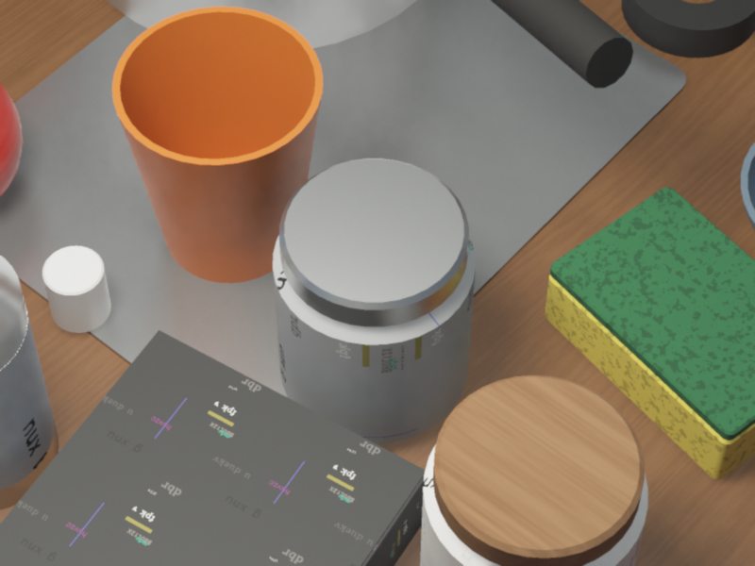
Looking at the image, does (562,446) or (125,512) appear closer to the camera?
(562,446)

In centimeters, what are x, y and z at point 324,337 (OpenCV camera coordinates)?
(-2.0, 2.0, 73.5)

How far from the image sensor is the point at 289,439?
29.73 inches

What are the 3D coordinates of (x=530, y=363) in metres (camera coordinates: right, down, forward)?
(0.064, 0.034, 0.821)

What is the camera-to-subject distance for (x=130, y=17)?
3.053 feet

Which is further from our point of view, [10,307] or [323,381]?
[323,381]

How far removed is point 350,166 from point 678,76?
22.2cm

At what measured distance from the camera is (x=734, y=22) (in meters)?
0.909

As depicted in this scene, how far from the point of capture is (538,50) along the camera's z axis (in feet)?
3.020

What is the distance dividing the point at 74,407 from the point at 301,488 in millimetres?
119

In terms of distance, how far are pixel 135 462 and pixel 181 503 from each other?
0.026 metres

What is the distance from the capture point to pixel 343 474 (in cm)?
74.6

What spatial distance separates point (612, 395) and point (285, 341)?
0.142 m

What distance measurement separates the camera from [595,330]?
80.1 centimetres

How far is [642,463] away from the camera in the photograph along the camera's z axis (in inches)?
26.89

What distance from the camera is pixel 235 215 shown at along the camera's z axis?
793 mm

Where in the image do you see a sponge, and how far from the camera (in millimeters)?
(668,324), 788 millimeters

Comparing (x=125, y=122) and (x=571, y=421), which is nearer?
(x=571, y=421)
